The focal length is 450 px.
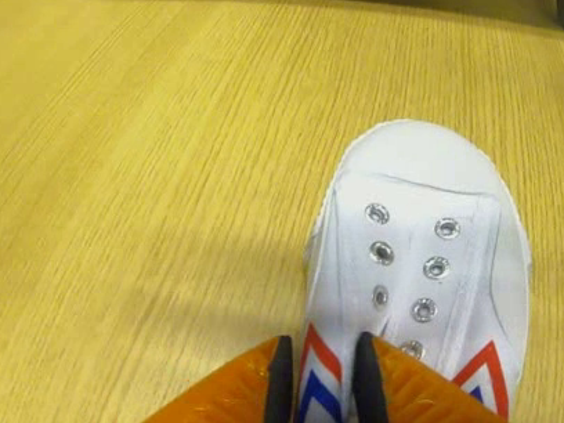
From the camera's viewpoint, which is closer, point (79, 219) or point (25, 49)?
point (79, 219)

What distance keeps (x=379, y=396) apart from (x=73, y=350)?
13.4cm

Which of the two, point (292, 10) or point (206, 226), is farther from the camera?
point (292, 10)

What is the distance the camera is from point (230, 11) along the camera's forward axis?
0.863 ft

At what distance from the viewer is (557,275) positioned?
0.552 feet

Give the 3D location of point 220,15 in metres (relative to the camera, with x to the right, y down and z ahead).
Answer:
(-0.042, -0.141, 0.262)

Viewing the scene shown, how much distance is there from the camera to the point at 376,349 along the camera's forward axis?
129mm

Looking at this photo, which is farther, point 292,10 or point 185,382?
point 292,10

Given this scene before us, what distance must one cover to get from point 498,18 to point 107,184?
0.871 ft

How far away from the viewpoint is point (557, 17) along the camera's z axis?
0.246 metres

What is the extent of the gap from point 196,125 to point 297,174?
0.061m

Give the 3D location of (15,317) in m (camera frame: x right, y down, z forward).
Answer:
(-0.126, 0.060, 0.183)

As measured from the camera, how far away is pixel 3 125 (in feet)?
0.774

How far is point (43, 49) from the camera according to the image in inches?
10.43

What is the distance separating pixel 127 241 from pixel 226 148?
0.068 m

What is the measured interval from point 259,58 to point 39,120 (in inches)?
5.33

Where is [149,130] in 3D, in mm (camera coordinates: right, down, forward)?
(-68, -46, 222)

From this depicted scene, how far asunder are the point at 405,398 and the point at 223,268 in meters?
0.101

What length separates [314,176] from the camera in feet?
0.661

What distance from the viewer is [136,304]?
18.2 cm

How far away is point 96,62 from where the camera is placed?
25.1cm
